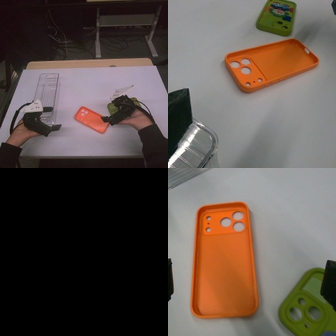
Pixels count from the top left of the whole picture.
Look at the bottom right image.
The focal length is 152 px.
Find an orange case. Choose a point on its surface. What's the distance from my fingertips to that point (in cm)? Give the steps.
Where the fingertips would meet: pixel (243, 263), depth ~ 11.2 cm
Orange case: pixel (225, 262), depth ~ 19.1 cm
Forward = object depth - fingertip depth = 19.1 - 11.2 = 7.9 cm
Right of the fingertips ~ -1.7 cm
Down from the fingertips ~ 0.5 cm
Straight-line distance = sqrt(forward**2 + right**2 + down**2) = sqrt(7.9**2 + (-1.7)**2 + 0.5**2) = 8.1 cm
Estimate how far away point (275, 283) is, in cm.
17.3
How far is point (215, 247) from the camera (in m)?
0.202
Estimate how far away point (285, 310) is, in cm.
15.1
